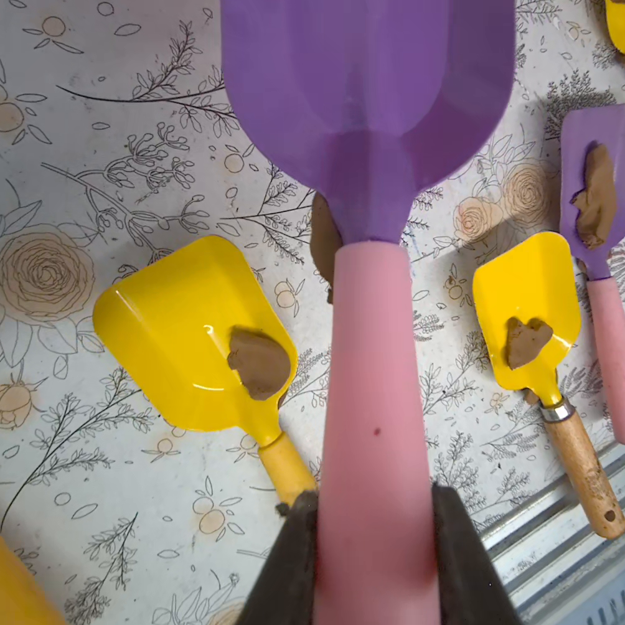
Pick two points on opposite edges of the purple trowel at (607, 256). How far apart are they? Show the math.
Actual size ~ 18.8 cm
Opposite edges: (604, 106), (611, 421)
Size in the image = sqrt((611 - 604)**2 + (421 - 106)**2) = 315 px
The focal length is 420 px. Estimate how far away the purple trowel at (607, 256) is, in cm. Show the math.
Distance from the camera = focal length * actual size / size in the image = 420 * 18.8 / 315 = 25.1 cm
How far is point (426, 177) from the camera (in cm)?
10.1
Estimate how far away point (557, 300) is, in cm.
26.2
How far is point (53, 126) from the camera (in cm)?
18.7
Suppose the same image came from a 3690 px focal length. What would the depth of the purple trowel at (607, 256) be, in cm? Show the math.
Distance from the camera = focal length * actual size / size in the image = 3690 * 18.8 / 315 = 220.2 cm
